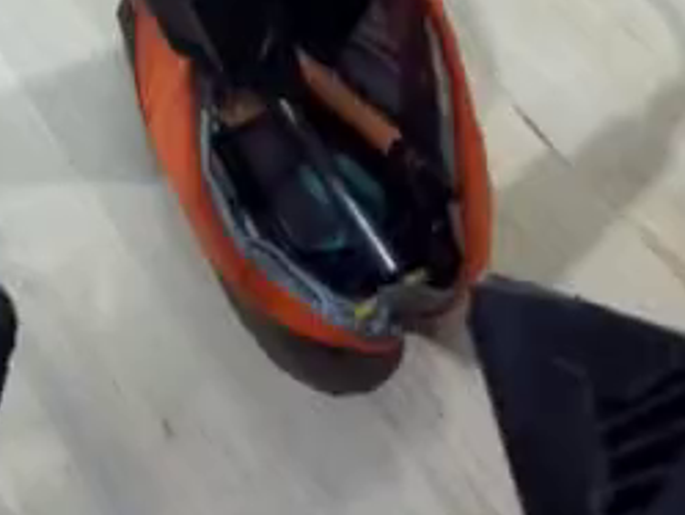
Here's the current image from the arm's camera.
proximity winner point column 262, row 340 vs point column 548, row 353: point column 548, row 353
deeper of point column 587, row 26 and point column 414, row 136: point column 587, row 26
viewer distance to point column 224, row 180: 370 mm
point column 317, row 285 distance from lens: 375 mm
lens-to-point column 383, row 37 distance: 362 mm
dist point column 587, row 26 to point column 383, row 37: 161 mm
